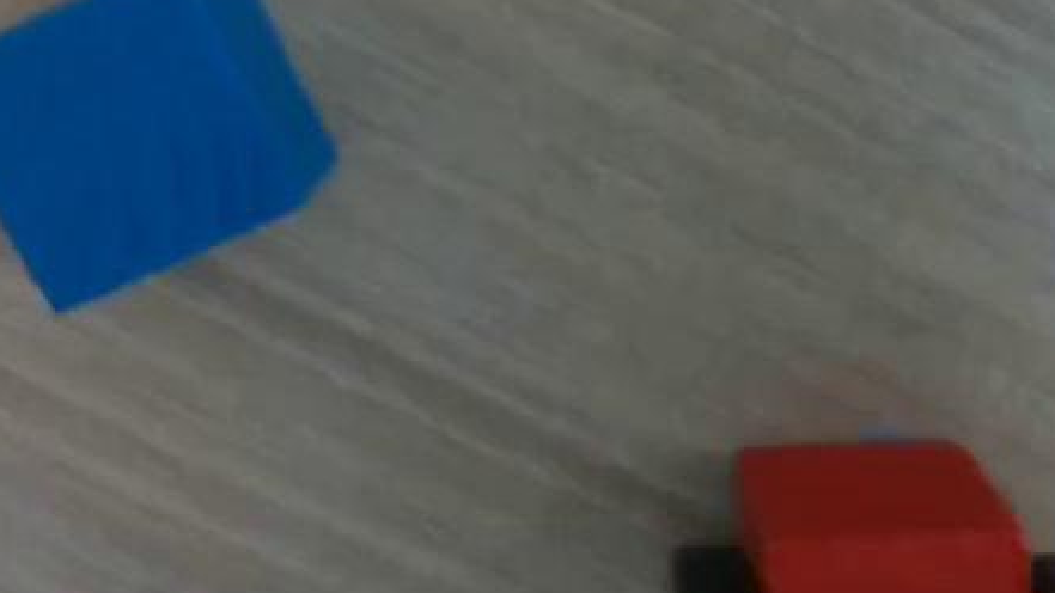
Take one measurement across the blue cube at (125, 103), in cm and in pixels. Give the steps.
Actual size ≈ 2.5 cm
Endpoints: (73, 0), (200, 252)
Apparent size = √((200 - 73)² + (252 - 0)²) = 282 px
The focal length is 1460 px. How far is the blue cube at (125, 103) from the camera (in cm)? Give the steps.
Distance = focal length × actual size / apparent size = 1460 × 2.5 / 282 = 12.9 cm
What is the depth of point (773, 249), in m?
0.161
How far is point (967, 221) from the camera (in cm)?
16.1
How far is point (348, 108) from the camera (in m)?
0.157
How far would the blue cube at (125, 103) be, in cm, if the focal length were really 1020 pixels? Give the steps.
Distance = focal length × actual size / apparent size = 1020 × 2.5 / 282 = 9.0 cm
